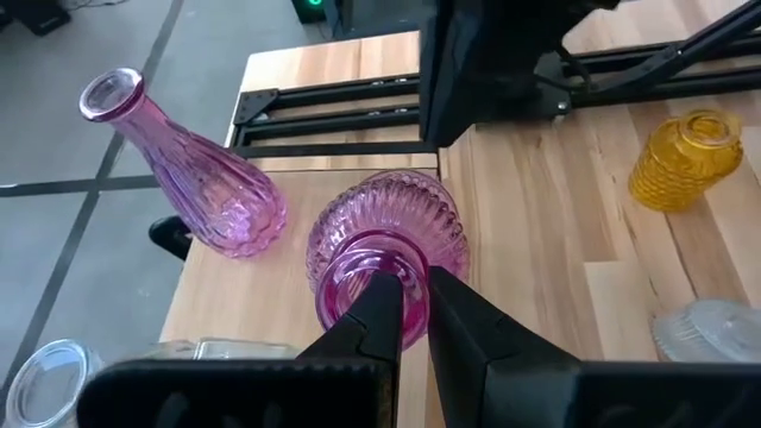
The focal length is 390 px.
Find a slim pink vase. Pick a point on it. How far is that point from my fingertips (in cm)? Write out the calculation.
Where the fingertips would meet: at (418, 284), depth ≈ 11.0 cm
Slim pink vase: at (226, 200), depth ≈ 25.7 cm
Ahead = object depth − fingertip depth = 25.7 − 11.0 = 14.7 cm
Right of the fingertips ≈ -11.5 cm
Down from the fingertips ≈ -3.0 cm
Straight-line distance = √(ahead² + right² + down²) = √(14.7² + (-11.5)² + (-3.0)²) = 18.9 cm
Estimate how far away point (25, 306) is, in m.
1.529
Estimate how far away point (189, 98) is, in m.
1.953
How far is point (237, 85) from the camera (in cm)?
192.6
